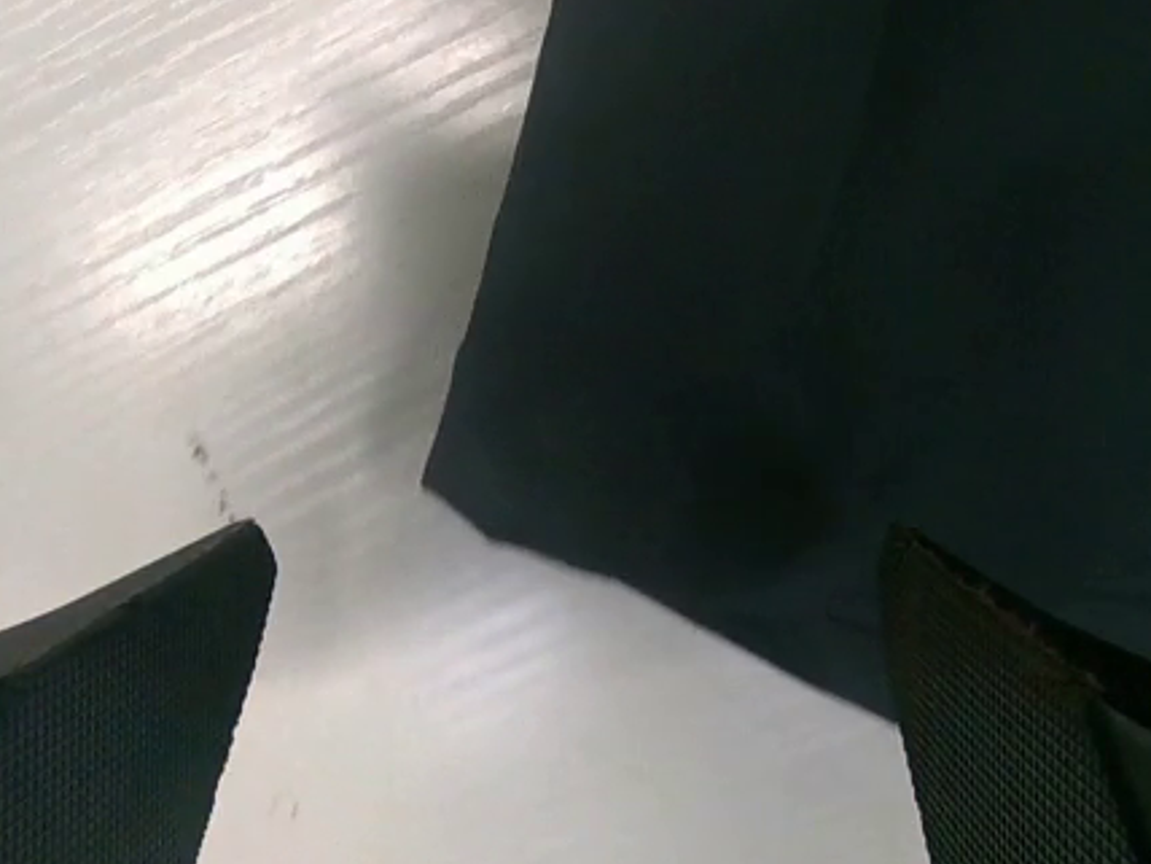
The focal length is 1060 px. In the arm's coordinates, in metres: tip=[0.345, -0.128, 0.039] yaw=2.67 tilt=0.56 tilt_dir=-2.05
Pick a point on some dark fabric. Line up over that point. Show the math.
Dark fabric: pixel (990, 187)
Spot straight below the gripper: (573, 475)
Gap right in the image: about 0.063 m
Gap up in the image: about 0.048 m
Image right, in the arm's axes = (cos(yaw), sin(yaw)) = (cos(2.67), sin(2.67)) = (-0.891, 0.454)
Image up, in the arm's axes = (-sin(yaw), cos(yaw)) = (-0.454, -0.891)
Move = gap right * image right + gap up * image up = 0.063 * (-0.891, 0.454) + 0.048 * (-0.454, -0.891) = (-0.078, -0.014) m
New position = tip + move = (0.345, -0.128) + (-0.078, -0.014) = (0.267, -0.142) m
Distance to move = sqrt((-0.078)^2 + (-0.014)^2) = 0.079 m
Lined up already (within 0.02 m)? 0.079 >= 0.02, so no
